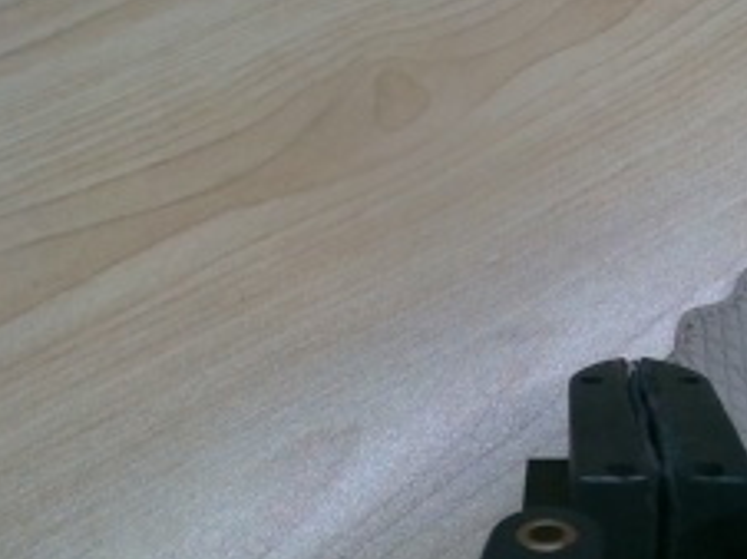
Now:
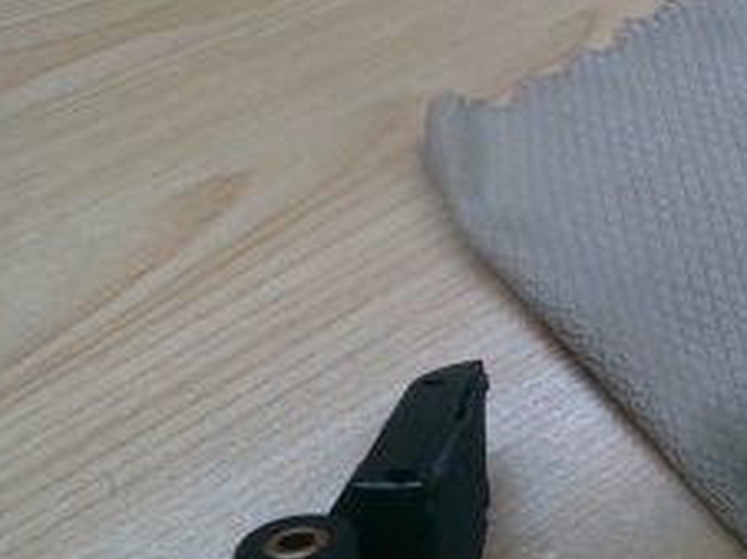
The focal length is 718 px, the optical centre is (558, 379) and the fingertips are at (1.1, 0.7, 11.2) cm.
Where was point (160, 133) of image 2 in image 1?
[253, 363]
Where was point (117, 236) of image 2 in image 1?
[206, 512]
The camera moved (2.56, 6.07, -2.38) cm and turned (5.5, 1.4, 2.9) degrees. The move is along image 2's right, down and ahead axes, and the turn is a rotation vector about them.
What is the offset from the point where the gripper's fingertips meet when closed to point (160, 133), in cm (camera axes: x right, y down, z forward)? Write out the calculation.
Match in image 1: (253, 363)
Lens distortion: small
With the camera's turn undone = (253, 363) rotated by (-5.5, -1.4, -2.9) degrees = (232, 448)
Shift in y = 448 − 133 = 315 px
Pixels from centre = 448 − 379 = 69 px
Depth = (focal length × move down − pixels from centre × move ahead) ÷ shift = (718 × 6.07 − 69 × (-2.38)) ÷ 315 = (4358.26 − (-164.22)) ÷ 315 = 4522.48 ÷ 315 = 14.4 cm
Right of the camera = (x − centre x) × depth ÷ focal length = (160 − 558) × 14.4 ÷ 718 = -8.0 cm
Down from the camera = (y − centre y) × depth ÷ focal length = (133 − 379) × 14.4 ÷ 718 = -4.9 cm
From the fingertips = (right, down, depth) − fingertips = (-8.0, -4.9, 14.4) − (1.1, 0.7, 11.2) = (-9.1, -5.6, 3.2) cm
Would the fingertips close on that exact spot? no
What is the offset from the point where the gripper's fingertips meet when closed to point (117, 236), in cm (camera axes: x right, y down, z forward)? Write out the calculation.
Match in image 1: (206, 512)
Lens distortion: small
With the camera's turn undone = (206, 512) rotated by (-5.5, -1.4, -2.9) degrees = (184, 606)
Shift in y = 606 − 236 = 370 px
Pixels from centre = 606 − 379 = 227 px
Depth = (focal length × move down − pixels from centre × move ahead) ÷ shift = (718 × 6.07 − 227 × (-2.38)) ÷ 370 = (4358.26 − (-540.26)) ÷ 370 = 4898.52 ÷ 370 = 13.2 cm
Right of the camera = (x − centre x) × depth ÷ focal length = (117 − 558) × 13.2 ÷ 718 = -8.1 cm
Down from the camera = (y − centre y) × depth ÷ focal length = (236 − 379) × 13.2 ÷ 718 = -2.6 cm
From the fingertips = (right, down, depth) − fingertips = (-8.1, -2.6, 13.2) − (1.1, 0.7, 11.2) = (-9.2, -3.3, 2.0) cm
Would the fingertips close on that exact spot? no
